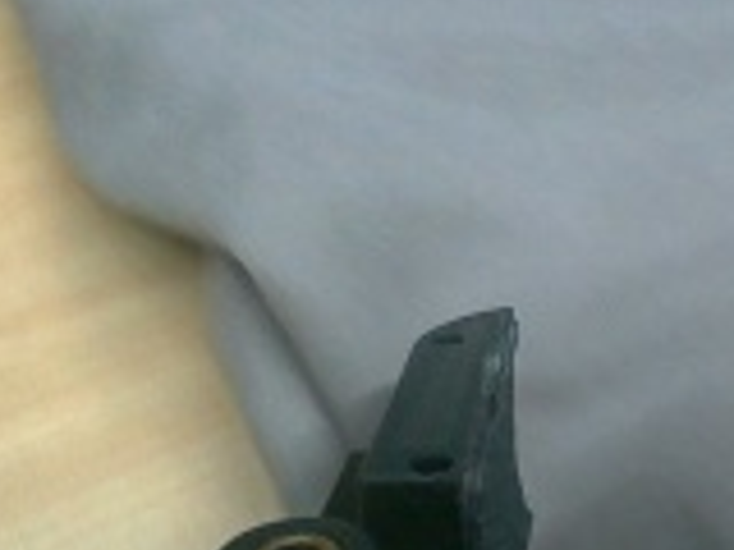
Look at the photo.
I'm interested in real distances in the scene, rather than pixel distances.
(1) Can you estimate how far the spot at pixel column 199, row 396 is from the spot at pixel column 433, row 501? Roughly is fine. Spell it out.
Solution: seven centimetres
(2) Quick one: depth of the spot at pixel column 470, row 515? Roughly is fine. Spell it out.
Solution: seven centimetres
(3) Which is closer to the camera if you compare the spot at pixel column 199, row 396 and the spot at pixel column 433, row 501?
Solution: the spot at pixel column 433, row 501
(4) Give me the range from the camera to the spot at pixel column 107, row 121. Roughly is fine. Spell it out.
Solution: seventeen centimetres
(5) Depth reading at the spot at pixel column 98, row 506? Roughly is fine. Spell it out.
Solution: thirteen centimetres
